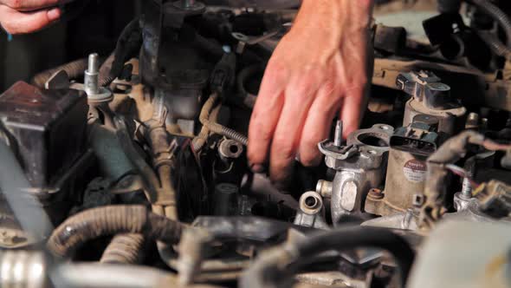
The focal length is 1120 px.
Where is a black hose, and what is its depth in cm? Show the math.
Position in the image: (111, 226)
Opposite edges: (52, 233), (180, 223)
Size in pixels = √((180 - 52)² + (233 - 223)²) = 128 px
Real size ≈ 10.5 cm
Depth = focal length · real size / size in pixels = 1120 · 10.5 / 128 = 91.9 cm
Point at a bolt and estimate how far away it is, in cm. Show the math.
Position in the image: (92, 75)
Opposite edges: (90, 94), (93, 53)
Size in pixels = √((93 - 90)² + (94 - 53)²) = 41 px
Real size ≈ 4.1 cm
Depth = focal length · real size / size in pixels = 1120 · 4.1 / 41 = 112.0 cm
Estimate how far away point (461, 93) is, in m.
1.365
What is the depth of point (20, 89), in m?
1.033
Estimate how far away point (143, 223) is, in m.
0.920
